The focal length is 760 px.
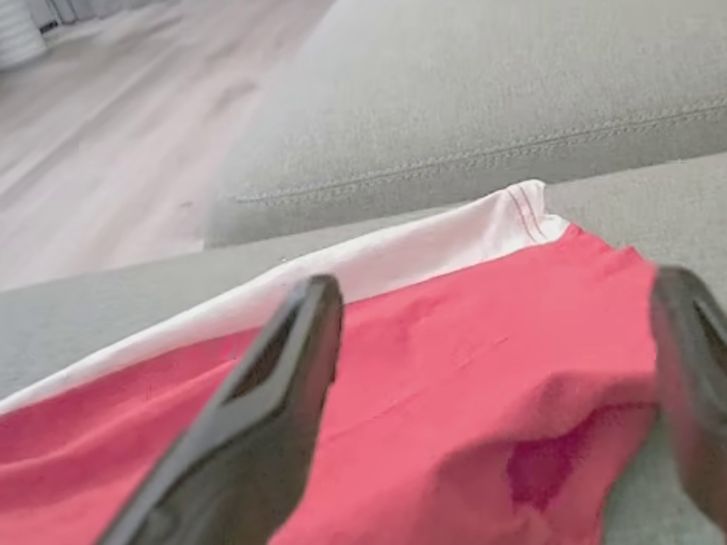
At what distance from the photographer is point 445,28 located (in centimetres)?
67.8

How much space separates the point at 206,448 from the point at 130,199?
5.322 ft

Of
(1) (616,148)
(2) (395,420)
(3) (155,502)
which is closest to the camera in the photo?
(3) (155,502)

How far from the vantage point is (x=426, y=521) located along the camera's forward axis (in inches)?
6.73

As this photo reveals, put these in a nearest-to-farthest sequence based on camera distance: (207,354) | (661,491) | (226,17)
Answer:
(661,491), (207,354), (226,17)

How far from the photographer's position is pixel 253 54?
2.387 m

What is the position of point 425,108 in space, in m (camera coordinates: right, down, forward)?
(0.047, -0.123, 0.571)

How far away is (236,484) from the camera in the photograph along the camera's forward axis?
0.080 metres

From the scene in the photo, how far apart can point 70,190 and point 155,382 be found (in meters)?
1.638

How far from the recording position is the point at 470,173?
0.539m

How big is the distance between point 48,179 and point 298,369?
1976 millimetres

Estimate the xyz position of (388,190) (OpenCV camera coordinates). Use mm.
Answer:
(19, -59, 556)

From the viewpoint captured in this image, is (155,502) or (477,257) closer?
(155,502)

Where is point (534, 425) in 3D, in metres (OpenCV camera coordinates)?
(0.041, 0.037, 0.182)

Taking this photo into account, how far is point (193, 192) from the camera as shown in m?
1.572

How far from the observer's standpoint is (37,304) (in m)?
0.431

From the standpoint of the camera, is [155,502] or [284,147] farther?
[284,147]

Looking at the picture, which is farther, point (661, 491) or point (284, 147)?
point (284, 147)

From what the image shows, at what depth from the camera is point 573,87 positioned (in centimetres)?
53.0

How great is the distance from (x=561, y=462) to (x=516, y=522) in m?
0.022

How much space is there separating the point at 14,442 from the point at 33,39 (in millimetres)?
3368

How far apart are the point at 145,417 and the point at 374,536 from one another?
111mm

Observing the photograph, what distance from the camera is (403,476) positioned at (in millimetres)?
180
